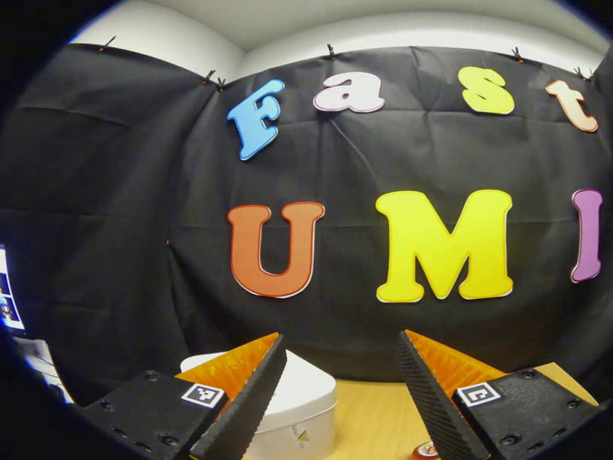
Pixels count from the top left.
<question>Looking at this photo, what's the depth of pixel x=389, y=257?</question>
<answer>0.520 m.</answer>
<question>distance camera pixel x=342, y=151</question>
<answer>Looks like 0.615 m.</answer>
<question>which is deeper pixel x=323, y=182 or pixel x=400, y=276</question>
<answer>Looks like pixel x=323, y=182.</answer>
